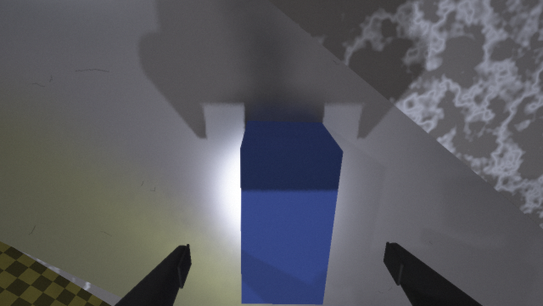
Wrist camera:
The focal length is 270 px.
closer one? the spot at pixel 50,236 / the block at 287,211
The block at 287,211
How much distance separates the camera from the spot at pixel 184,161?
18.3 centimetres
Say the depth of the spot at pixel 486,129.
17.8 centimetres
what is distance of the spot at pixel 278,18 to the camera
15.3 centimetres
